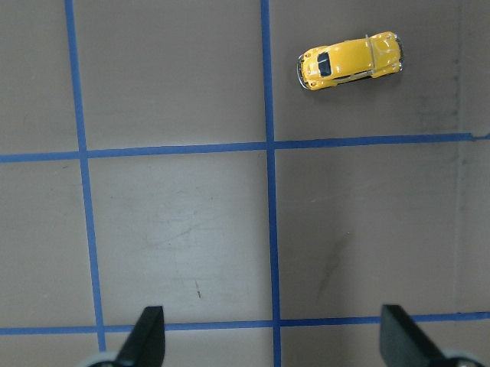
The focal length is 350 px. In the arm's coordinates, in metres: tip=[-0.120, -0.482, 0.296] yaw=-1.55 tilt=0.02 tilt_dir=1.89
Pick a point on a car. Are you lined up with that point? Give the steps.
Car: at (375, 56)
Where the gripper would land: (261, 202)
Error right in the picture ≈ 0.131 m
Error up in the picture ≈ 0.174 m
Picture right, in the arm's axes = (cos(yaw), sin(yaw)) = (cos(-1.55), sin(-1.55)) = (0.021, -1.000)
Picture up, in the arm's axes = (-sin(yaw), cos(yaw)) = (1.000, 0.021)
Move = error right × picture right + error up × picture up = 0.131 × (0.021, -1.000) + 0.174 × (1.000, 0.021) = (0.177, -0.127) m
New position = tip + move = (-0.120, -0.482) + (0.177, -0.127) = (0.057, -0.609) m
Distance to move = √(0.177² + (-0.127)²) = 0.218 m
Lined up (within 0.02 m)? 0.218 ≥ 0.02, so no
